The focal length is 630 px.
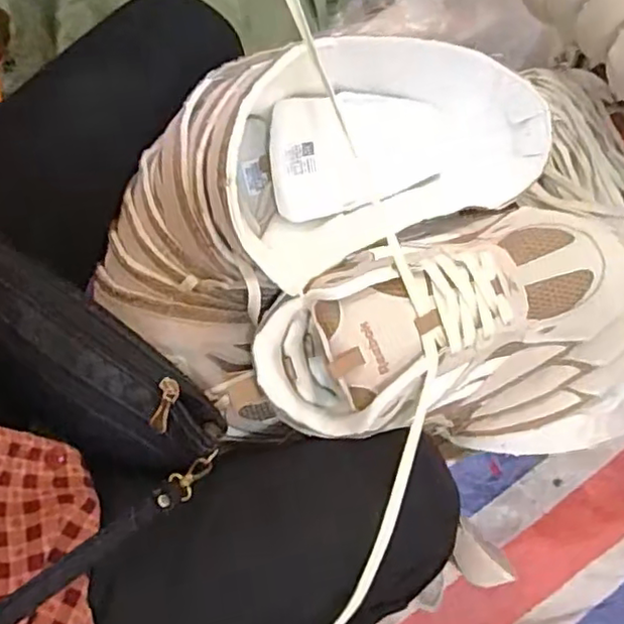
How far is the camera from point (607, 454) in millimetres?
796

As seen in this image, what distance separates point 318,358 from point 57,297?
0.177m

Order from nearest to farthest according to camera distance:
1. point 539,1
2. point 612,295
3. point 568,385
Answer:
point 612,295, point 568,385, point 539,1

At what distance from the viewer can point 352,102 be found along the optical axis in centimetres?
44.8

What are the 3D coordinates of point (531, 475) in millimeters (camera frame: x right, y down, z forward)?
(272, 202, 787)

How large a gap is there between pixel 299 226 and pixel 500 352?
16.7cm

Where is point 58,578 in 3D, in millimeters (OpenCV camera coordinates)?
(-117, 123, 296)

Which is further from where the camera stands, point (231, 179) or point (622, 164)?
point (622, 164)

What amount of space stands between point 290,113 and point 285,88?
0.019 metres

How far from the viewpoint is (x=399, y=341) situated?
1.282 ft

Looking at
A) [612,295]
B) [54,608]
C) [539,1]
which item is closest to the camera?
[54,608]

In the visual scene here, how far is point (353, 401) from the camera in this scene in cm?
39.9

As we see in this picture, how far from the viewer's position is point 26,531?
0.373 m

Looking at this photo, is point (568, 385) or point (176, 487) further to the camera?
point (568, 385)

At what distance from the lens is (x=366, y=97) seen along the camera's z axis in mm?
447

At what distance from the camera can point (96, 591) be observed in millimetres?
423

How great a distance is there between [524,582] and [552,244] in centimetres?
49.9

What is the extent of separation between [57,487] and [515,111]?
39.9 cm

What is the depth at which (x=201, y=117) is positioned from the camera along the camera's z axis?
1.370 ft

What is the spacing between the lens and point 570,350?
16.88 inches

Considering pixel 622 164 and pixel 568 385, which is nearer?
pixel 568 385

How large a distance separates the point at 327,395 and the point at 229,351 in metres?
0.077

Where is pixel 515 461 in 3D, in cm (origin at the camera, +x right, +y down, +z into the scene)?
(25.4, 18.6, 79.2)
